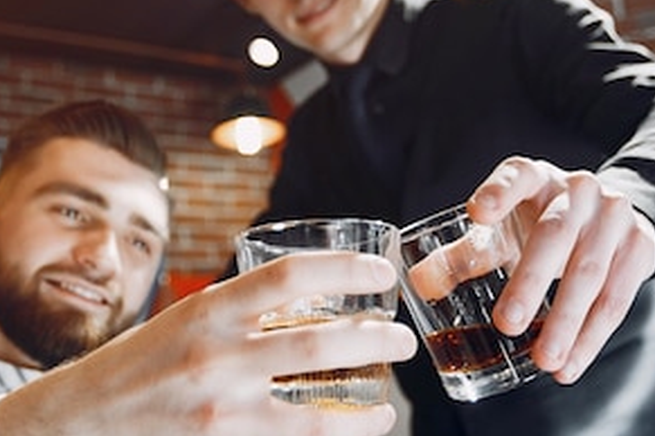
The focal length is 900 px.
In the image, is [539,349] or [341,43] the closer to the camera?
[539,349]

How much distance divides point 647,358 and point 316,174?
1.50 ft

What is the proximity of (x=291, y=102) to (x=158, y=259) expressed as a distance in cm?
32

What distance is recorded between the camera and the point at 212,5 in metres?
1.43

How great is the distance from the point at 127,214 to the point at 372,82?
0.48 meters

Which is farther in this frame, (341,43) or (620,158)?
(341,43)

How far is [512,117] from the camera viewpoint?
0.93m

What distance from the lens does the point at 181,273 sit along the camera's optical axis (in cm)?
163

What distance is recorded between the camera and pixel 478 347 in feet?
2.22

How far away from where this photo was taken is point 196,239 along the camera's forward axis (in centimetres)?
191

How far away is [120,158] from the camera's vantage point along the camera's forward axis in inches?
53.1

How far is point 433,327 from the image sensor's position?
70 centimetres

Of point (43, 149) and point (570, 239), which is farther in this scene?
point (43, 149)

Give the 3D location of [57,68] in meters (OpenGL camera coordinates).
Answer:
(-1.16, 0.64, -3.85)

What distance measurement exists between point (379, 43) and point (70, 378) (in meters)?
0.63

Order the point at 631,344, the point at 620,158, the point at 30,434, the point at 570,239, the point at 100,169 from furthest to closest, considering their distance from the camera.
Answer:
the point at 100,169
the point at 631,344
the point at 620,158
the point at 570,239
the point at 30,434

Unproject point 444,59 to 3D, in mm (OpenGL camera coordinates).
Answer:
(132, 179, -1018)

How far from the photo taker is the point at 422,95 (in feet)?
3.31

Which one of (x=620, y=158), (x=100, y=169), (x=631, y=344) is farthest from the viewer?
(x=100, y=169)

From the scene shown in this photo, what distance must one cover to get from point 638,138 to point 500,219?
0.84 ft

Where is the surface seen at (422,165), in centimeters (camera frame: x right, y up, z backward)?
(10, 6, -97)

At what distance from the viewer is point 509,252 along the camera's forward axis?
2.14 feet

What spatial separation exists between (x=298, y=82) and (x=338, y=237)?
0.60 meters
